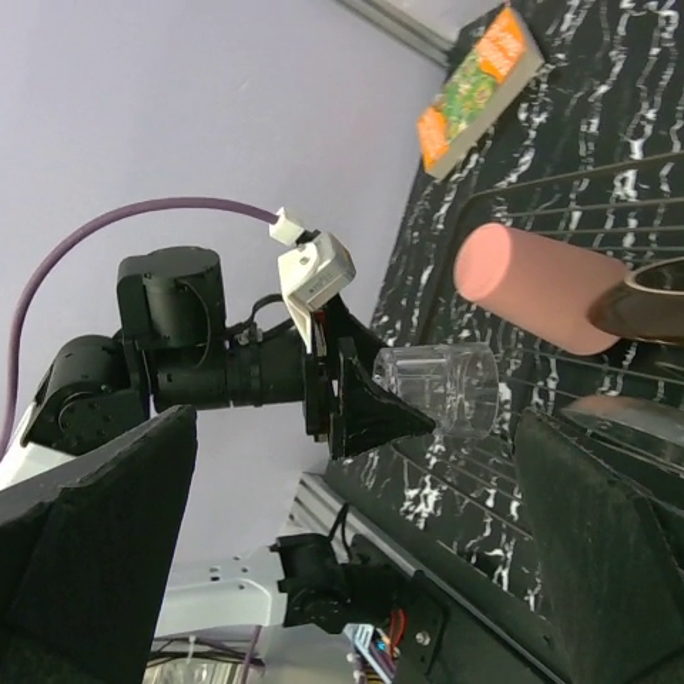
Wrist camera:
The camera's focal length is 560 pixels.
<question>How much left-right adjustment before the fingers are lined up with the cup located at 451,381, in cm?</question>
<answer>Roughly 7.9 cm right for the cup located at 451,381.</answer>
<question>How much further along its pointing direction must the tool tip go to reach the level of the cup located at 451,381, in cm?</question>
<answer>18.8 cm ahead.</answer>
